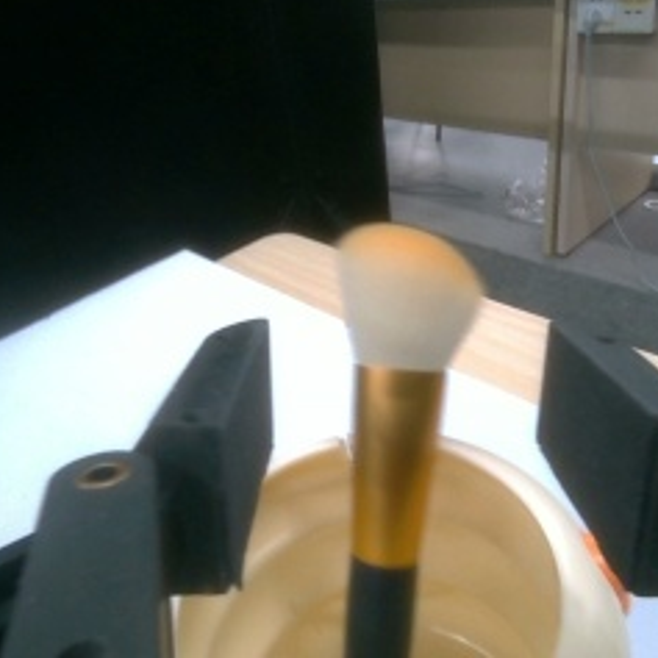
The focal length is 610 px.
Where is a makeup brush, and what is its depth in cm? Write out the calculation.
Location: (412, 290)
Opposite edges: (410, 228), (415, 594)
Apparent span = sqrt((415 - 410)^2 + (594 - 228)^2) = 366 px
Real span ≈ 8.4 cm
Distance = focal length * real span / apparent span = 610 * 8.4 / 366 = 14.0 cm
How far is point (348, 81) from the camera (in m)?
1.139
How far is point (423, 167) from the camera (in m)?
2.384
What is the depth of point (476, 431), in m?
0.295
